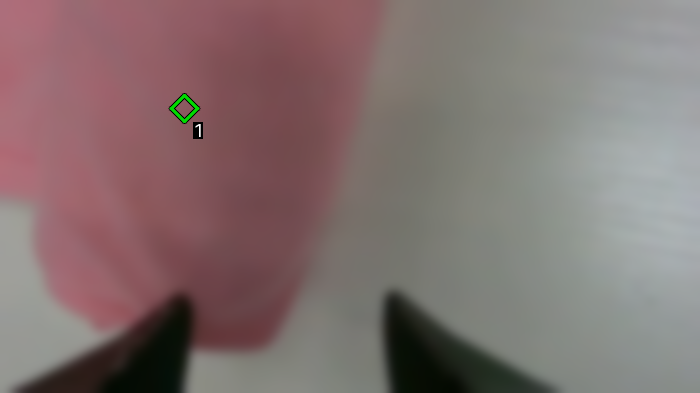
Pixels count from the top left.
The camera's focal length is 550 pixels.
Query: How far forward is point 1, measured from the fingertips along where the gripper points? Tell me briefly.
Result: About 0.030 m, forward only.
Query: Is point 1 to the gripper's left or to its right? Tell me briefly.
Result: Left, that's it.
